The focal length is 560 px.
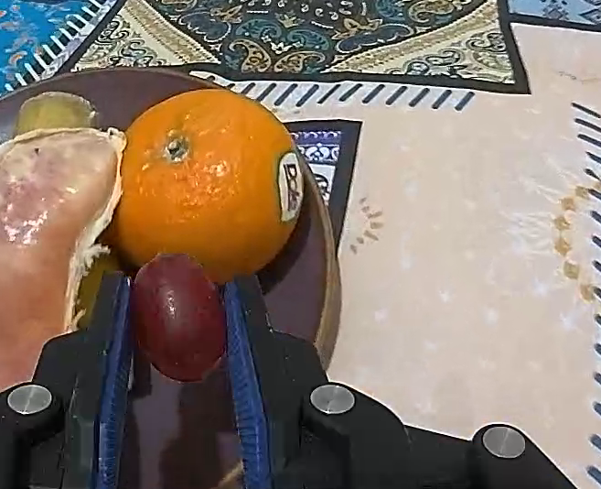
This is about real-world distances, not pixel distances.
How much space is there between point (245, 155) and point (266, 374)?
82mm

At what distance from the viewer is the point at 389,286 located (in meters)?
0.190

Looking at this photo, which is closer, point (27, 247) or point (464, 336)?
point (27, 247)

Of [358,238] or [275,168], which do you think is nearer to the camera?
[275,168]

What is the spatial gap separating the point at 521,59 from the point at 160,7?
212mm

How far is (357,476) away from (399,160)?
16.3cm

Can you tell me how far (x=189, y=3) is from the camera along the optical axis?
31.3 centimetres

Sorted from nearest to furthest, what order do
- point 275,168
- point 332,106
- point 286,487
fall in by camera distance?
point 286,487 → point 275,168 → point 332,106

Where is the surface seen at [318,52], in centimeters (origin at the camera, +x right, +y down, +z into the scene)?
(1.1, -9.4, 27.0)

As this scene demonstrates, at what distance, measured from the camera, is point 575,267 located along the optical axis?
0.185 m

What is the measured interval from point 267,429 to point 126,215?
0.316 ft

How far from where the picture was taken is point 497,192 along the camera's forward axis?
0.204 metres

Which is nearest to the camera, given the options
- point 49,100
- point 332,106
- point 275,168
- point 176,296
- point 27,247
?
point 176,296

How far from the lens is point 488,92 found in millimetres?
236

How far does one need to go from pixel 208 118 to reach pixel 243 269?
4.6cm

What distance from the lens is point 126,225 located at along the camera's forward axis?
15.8 centimetres

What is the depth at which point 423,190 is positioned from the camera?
209mm

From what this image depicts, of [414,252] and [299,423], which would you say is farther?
[414,252]

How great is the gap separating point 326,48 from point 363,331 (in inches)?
6.11

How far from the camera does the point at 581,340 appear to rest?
172 mm

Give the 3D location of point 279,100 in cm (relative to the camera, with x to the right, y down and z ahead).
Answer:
(-0.9, -6.4, 24.7)

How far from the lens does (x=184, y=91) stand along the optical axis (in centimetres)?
22.1

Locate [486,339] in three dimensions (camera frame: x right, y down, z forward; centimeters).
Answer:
(6.1, 3.2, 17.6)
